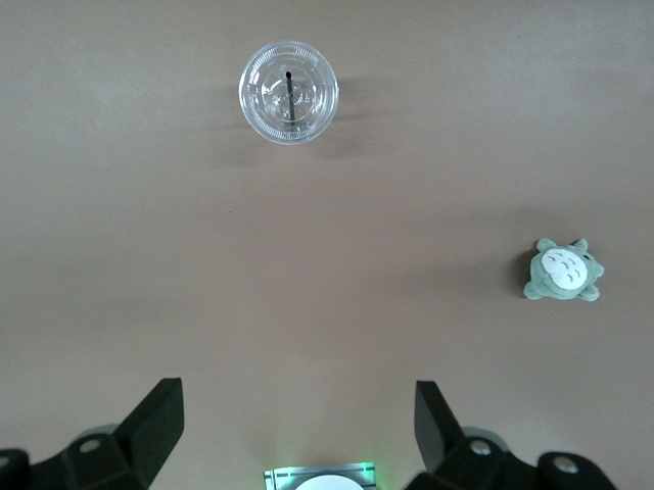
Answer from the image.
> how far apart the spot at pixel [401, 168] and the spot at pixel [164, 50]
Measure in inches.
About 13.8 in.
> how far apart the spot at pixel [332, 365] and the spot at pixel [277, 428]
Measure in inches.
About 6.0 in.
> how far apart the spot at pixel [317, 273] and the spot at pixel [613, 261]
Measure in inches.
About 18.2 in.
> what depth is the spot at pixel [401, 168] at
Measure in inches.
About 22.1 in.
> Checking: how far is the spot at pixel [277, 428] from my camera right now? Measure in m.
About 0.672 m.
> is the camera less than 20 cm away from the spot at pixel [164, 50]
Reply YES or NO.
NO.
